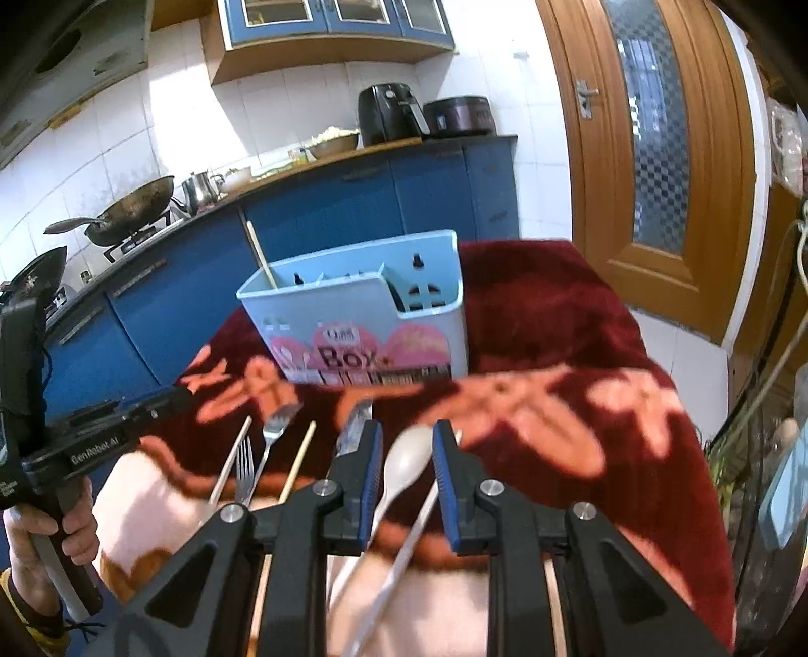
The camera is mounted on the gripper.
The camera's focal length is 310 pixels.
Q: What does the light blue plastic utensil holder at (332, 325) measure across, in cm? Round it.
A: That'd be about 12 centimeters.
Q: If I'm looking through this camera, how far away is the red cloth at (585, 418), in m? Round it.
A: About 0.19 meters.
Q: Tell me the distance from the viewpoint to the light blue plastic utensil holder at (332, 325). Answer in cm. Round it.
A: About 24 centimeters.
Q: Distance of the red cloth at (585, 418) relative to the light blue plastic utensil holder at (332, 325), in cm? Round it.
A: Around 20 centimeters.
